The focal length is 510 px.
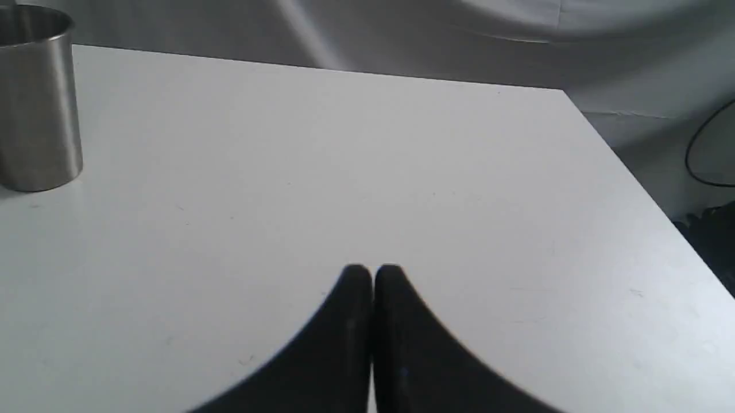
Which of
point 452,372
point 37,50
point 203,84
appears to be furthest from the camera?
point 203,84

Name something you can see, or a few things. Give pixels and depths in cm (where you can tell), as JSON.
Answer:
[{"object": "cup", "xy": [37, 103], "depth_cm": 36.3}, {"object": "dark cable", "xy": [687, 159]}]

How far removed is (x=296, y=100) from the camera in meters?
0.585

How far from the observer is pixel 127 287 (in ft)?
1.070

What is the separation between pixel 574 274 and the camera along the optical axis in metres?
0.406

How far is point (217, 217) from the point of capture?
1.300ft

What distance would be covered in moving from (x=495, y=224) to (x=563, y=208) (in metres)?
0.083

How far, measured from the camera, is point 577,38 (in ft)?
2.937

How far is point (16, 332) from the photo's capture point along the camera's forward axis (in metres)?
0.287

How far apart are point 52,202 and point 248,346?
198mm

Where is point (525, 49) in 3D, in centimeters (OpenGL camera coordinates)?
(27.6, 25.6, -91.3)

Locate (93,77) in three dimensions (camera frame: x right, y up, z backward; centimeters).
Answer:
(-29.8, 12.7, -55.8)

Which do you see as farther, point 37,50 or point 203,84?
point 203,84

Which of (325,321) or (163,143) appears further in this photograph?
(163,143)

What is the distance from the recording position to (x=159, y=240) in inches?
14.37

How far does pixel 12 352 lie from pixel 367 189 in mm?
280

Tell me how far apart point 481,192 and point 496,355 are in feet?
0.624

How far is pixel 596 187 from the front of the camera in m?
0.524
